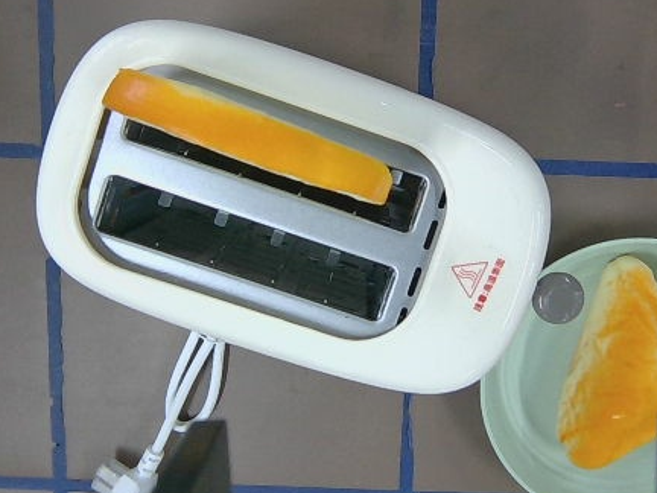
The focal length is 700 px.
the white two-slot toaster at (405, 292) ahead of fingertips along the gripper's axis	5.9 inches
